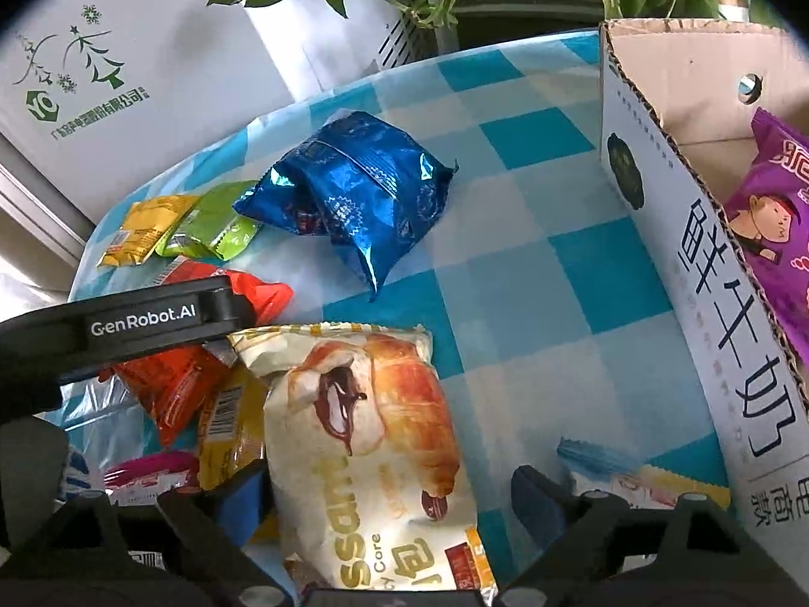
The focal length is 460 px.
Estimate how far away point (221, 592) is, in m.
0.055
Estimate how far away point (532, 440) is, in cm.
16.3
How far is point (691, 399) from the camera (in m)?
0.151
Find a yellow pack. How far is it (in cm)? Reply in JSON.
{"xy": [228, 429], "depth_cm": 18.0}
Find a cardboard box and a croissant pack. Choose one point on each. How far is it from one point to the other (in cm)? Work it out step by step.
Cardboard box: pixel (731, 323), depth ≈ 11.6 cm
Croissant pack: pixel (371, 439), depth ≈ 11.9 cm
Gap across the image ≈ 11.9 cm
Depth gap = 11.9 - 11.6 = 0.3 cm
Total distance = √(gap across the image² + depth gap²) = √(11.9² + 0.3²) = 11.9 cm
